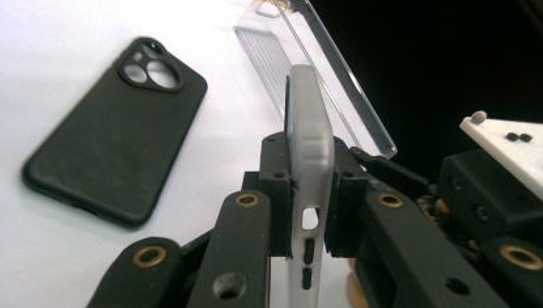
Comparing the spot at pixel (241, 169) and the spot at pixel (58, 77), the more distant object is the spot at pixel (241, 169).
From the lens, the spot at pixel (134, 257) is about 0.06 metres away.
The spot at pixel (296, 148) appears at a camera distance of 0.09 metres.
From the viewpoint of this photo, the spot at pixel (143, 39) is 0.25 metres away.
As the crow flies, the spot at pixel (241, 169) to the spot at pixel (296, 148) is 0.20 metres.
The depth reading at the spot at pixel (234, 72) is 0.34 metres.
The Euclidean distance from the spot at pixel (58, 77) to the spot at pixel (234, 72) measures 0.18 metres.
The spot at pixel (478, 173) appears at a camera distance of 0.14 metres.
